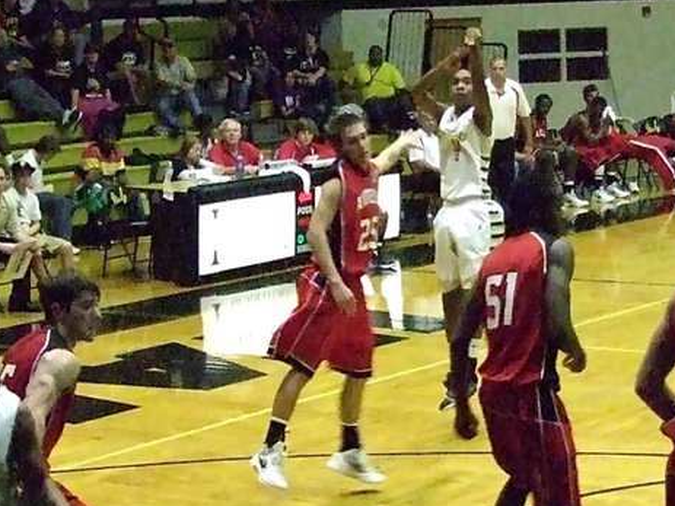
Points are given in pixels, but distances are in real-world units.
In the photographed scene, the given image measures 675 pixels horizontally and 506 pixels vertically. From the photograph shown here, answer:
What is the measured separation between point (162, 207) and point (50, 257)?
3.92ft

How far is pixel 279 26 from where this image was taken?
23.4 m

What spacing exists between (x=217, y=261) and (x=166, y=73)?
504 centimetres

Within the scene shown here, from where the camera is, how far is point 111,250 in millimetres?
17687

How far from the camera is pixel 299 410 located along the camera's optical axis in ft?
34.8

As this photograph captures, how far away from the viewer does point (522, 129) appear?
1208cm

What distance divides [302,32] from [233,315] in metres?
10.5

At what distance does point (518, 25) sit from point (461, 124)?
17988 mm

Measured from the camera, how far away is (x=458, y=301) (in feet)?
35.6

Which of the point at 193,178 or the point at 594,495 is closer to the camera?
the point at 594,495

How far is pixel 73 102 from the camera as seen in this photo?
64.1 ft

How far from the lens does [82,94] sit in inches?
766

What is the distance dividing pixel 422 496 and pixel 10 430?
337 cm

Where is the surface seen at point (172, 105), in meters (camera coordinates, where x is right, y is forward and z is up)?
(-1.70, 20.15, 1.52)

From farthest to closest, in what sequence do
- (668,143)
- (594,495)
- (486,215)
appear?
1. (668,143)
2. (486,215)
3. (594,495)

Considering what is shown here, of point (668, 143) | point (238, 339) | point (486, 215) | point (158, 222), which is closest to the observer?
point (486, 215)

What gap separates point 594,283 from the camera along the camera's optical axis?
15.1 meters

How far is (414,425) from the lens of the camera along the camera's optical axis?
400 inches

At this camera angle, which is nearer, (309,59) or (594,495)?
(594,495)

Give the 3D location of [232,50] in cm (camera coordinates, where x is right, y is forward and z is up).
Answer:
(-121, 2242, 233)

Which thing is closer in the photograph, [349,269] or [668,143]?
[349,269]

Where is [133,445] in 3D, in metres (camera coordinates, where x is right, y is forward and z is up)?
(-1.03, 9.91, -0.98)

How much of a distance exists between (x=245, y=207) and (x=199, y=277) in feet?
2.43
